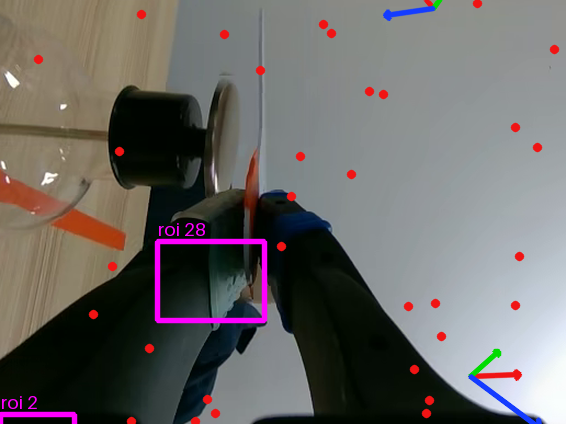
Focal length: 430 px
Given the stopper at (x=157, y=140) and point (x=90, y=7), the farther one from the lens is point (x=90, y=7).
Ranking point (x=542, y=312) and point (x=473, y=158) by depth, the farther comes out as point (x=542, y=312).
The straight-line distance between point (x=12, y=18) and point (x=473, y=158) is 96.7 cm.
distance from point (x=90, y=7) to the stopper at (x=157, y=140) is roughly 28.3 cm
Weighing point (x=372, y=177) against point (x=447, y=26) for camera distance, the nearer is point (x=447, y=26).
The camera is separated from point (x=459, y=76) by 91.9 cm.
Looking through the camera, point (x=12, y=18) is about 26.4 cm away.
